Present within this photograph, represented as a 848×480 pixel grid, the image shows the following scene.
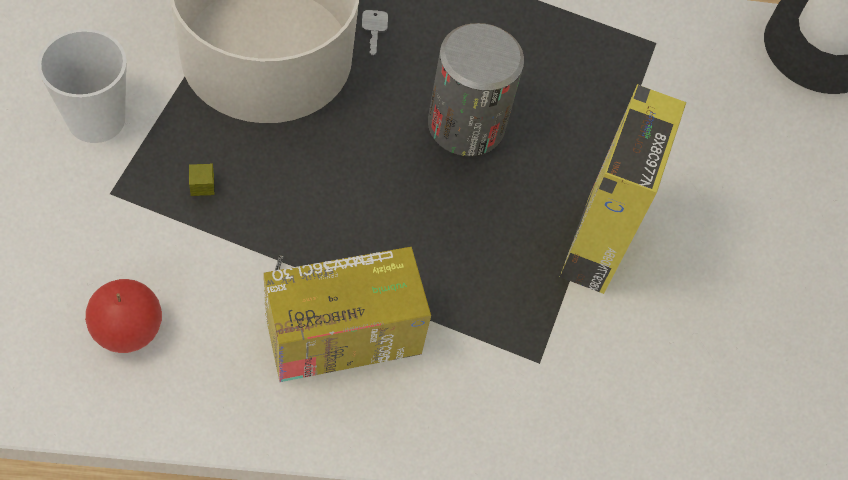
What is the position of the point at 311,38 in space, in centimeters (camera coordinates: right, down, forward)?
(-11.0, -19.7, 112.0)

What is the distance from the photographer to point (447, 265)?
1.01 meters

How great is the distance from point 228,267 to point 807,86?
603 millimetres

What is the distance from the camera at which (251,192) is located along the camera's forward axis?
103.1 centimetres

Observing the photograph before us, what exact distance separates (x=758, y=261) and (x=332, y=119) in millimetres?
416

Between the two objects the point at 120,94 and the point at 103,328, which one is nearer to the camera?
the point at 103,328

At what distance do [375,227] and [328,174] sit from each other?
0.228 ft

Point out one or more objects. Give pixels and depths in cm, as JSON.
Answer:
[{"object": "block", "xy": [201, 179], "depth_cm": 100.8}]

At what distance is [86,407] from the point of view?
36.10 inches

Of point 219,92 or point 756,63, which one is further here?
point 756,63

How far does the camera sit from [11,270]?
0.97m

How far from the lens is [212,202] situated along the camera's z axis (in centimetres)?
102.2

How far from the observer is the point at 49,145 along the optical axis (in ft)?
3.39

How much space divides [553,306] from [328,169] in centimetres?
24.0

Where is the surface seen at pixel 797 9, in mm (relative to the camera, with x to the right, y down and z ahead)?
(379, -234, 1164)

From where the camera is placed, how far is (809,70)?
1.13 meters

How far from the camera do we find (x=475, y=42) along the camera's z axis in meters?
1.00

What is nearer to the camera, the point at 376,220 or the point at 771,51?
the point at 376,220
